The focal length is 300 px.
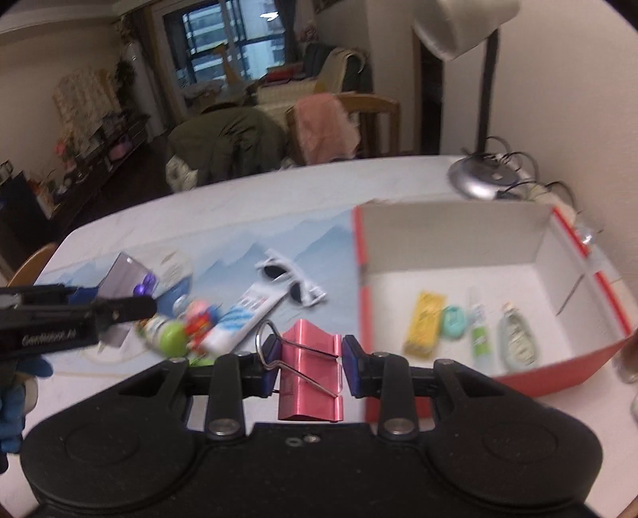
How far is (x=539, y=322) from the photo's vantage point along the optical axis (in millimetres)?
306

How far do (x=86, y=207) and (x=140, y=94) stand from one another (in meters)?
2.337

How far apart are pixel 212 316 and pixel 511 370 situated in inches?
14.45

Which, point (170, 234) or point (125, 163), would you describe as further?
point (125, 163)

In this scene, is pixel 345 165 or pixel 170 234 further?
pixel 345 165

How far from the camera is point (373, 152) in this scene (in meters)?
1.401

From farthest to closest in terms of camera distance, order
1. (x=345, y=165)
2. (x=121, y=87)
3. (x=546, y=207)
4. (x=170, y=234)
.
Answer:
(x=121, y=87), (x=345, y=165), (x=170, y=234), (x=546, y=207)

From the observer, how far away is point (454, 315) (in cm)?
31.8

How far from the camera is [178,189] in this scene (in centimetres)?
130.4

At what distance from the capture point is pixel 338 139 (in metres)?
1.129

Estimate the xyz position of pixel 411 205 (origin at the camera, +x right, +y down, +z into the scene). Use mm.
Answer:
(115, -79, 329)

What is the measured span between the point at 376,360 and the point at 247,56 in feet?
17.013

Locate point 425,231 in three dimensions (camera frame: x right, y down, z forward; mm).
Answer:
(141, -52, 353)

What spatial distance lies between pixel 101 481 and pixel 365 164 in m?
0.688

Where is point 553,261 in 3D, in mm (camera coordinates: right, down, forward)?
(332, -15, 313)

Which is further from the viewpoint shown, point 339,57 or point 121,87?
point 121,87

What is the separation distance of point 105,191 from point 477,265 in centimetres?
384.1

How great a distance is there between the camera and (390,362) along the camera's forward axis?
3.71 inches

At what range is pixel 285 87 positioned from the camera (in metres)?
2.253

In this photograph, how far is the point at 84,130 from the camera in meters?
2.495

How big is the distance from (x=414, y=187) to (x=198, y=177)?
3.547 ft

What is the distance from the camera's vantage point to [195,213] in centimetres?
59.5

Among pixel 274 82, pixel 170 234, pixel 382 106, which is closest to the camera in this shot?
pixel 170 234
